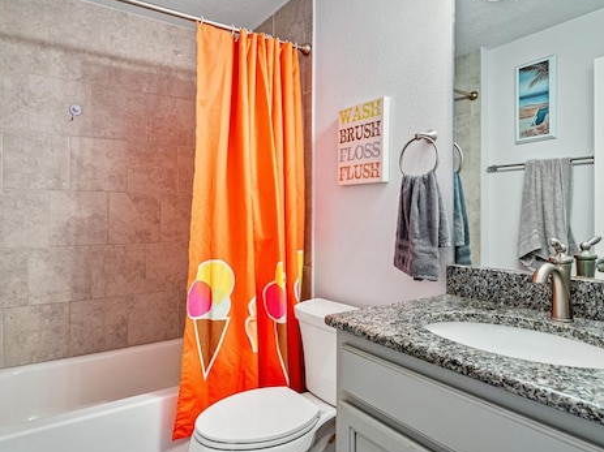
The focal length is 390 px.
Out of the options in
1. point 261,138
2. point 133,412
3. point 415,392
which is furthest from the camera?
point 261,138

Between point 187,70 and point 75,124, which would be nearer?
point 75,124

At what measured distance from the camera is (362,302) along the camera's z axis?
1.80 m

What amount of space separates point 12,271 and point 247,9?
1.98 m

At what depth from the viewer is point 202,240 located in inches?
67.6

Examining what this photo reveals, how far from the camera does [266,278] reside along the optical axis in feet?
6.21

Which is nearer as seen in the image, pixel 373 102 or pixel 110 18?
pixel 373 102

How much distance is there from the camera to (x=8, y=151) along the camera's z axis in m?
1.86

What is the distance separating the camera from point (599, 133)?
3.77 feet

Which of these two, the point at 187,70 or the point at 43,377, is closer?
the point at 43,377

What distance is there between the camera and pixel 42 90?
1945mm

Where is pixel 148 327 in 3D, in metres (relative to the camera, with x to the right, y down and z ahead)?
(-0.96, 0.63, 2.31)

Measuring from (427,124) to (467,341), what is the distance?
82 centimetres

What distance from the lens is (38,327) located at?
6.40 ft

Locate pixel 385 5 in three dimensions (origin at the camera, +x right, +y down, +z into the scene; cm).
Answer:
(35, -94, 169)

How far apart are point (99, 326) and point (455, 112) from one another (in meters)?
2.11

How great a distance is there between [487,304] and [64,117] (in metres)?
2.21

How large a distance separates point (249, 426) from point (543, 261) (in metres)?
1.10

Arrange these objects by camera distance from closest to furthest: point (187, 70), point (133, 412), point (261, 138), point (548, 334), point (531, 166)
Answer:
point (548, 334), point (531, 166), point (133, 412), point (261, 138), point (187, 70)

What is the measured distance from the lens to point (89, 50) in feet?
6.84

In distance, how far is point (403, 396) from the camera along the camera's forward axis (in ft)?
3.08

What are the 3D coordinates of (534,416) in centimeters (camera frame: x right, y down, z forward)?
(41, 34, 73)

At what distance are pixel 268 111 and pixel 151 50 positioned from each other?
41.2 inches
